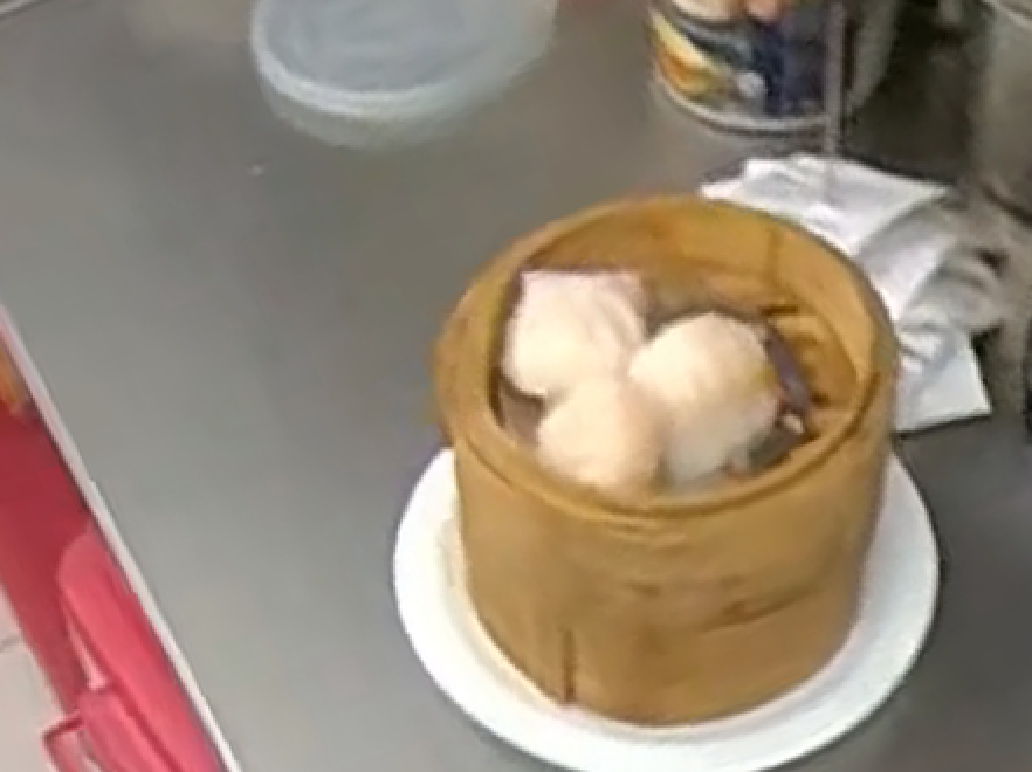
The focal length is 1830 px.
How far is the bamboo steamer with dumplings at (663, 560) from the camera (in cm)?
63.2
